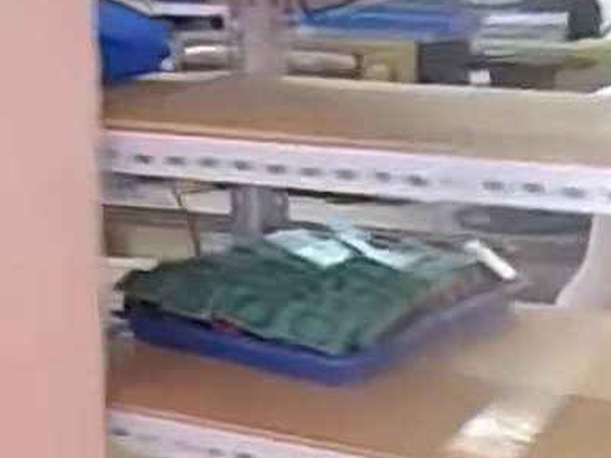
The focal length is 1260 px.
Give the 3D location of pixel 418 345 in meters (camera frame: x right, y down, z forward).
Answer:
(0.091, 0.094, 1.021)

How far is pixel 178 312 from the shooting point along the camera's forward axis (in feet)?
3.373

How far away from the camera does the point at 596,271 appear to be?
1.688 metres

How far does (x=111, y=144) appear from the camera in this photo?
0.886m

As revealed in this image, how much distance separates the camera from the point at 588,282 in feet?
5.618

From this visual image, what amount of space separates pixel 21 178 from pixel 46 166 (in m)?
0.021

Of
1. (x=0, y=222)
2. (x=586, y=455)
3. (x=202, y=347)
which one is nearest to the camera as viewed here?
(x=0, y=222)

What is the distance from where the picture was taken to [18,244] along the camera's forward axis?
0.772 metres

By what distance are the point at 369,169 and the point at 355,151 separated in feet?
0.050

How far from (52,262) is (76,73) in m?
0.120

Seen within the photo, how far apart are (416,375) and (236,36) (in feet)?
1.593

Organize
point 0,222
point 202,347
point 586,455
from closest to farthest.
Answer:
point 0,222 < point 586,455 < point 202,347

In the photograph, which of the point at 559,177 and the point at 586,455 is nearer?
the point at 559,177

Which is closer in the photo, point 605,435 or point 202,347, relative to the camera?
point 605,435

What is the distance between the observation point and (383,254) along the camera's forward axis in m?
1.181

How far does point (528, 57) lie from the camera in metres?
2.536

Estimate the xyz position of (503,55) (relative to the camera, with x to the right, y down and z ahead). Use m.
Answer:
(0.398, -0.349, 2.508)

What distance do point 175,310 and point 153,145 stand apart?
0.197 m

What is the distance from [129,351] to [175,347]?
3.7cm

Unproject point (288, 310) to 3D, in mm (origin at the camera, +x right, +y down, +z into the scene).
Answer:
(-12, 63, 975)

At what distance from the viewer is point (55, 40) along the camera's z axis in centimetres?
76.6

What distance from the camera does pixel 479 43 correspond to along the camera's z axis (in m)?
2.469

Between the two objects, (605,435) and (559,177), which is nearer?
(559,177)
